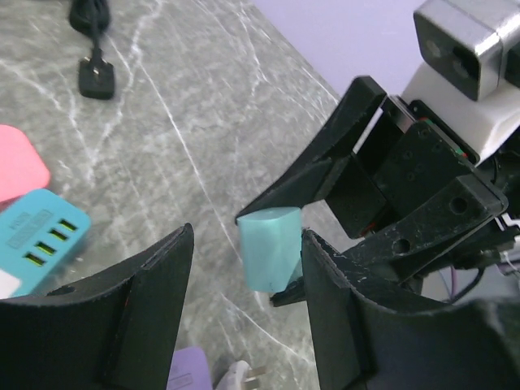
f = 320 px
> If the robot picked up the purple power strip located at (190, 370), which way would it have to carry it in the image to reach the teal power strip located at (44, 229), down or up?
up
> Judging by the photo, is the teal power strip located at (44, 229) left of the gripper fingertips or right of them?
left
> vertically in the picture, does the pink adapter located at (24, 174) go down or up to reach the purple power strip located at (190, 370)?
down
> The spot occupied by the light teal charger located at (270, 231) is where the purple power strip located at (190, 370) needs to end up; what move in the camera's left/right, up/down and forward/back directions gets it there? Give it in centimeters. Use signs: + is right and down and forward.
(5.5, -10.6, -5.3)
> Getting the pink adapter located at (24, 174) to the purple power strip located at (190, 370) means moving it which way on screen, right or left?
right
